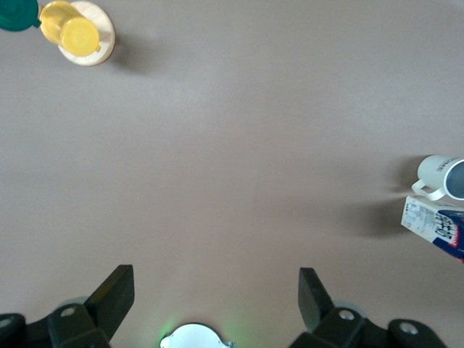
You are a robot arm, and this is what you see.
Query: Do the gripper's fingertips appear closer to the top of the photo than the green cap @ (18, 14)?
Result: No.
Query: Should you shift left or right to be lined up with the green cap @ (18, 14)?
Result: Looks like left.
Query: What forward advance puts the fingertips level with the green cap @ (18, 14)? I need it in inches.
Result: 9.2 inches ahead.
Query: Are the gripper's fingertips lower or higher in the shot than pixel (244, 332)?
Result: The gripper's fingertips are higher in the shot.
